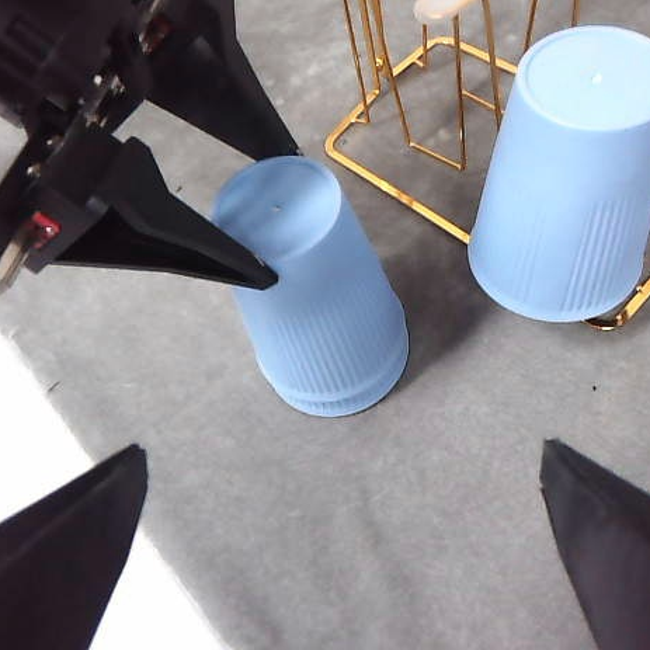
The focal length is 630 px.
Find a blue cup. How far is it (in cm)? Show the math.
Position in the image: (327, 330)
Edge pixels: (241, 310), (379, 262)
Apparent span = sqrt((379 - 241)**2 + (310 - 262)**2) = 146 px
True span ~ 6.7 cm
Depth = focal length * true span / apparent span = 630 * 6.7 / 146 = 28.9 cm
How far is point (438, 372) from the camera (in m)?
0.34
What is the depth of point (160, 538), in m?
0.33
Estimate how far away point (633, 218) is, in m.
0.23
